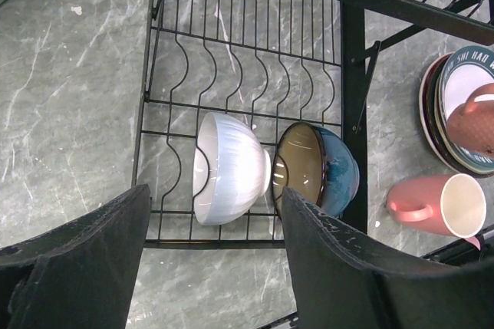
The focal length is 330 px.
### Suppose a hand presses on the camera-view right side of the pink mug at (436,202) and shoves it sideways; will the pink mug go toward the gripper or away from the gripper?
toward the gripper

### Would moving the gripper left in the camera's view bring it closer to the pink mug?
no

